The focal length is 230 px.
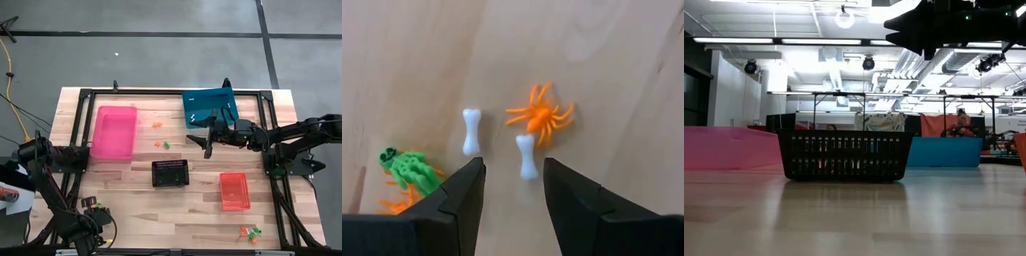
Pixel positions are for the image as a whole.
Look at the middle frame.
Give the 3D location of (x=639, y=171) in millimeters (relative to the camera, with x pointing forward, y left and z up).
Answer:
(127, -67, -23)

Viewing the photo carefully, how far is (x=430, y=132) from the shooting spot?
124mm

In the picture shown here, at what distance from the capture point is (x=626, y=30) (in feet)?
0.373

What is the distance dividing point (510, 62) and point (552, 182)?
62 millimetres

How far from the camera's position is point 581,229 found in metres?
0.071

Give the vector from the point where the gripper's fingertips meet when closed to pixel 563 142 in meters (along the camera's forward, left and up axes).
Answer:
(0.015, -0.025, 0.012)

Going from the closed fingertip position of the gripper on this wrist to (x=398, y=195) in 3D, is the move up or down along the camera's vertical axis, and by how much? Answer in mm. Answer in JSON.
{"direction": "down", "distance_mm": 20}

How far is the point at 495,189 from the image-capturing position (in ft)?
0.426

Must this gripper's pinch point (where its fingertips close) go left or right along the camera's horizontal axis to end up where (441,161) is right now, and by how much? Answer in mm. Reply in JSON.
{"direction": "left", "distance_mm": 42}

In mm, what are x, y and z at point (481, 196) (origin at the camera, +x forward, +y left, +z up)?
(94, 13, -28)

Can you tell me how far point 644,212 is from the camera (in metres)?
0.063

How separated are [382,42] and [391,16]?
14 millimetres

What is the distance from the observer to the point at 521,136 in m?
0.123

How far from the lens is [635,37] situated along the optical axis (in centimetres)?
11.4

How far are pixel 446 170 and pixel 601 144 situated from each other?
85 millimetres

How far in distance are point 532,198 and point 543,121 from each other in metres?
0.045

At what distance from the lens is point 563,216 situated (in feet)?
0.274

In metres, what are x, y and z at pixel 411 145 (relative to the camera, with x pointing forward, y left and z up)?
(0.125, 0.057, -0.010)

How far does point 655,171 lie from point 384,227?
0.134m

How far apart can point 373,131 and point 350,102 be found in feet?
0.066

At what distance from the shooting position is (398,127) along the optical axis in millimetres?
123

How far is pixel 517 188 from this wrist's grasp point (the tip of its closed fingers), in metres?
0.024
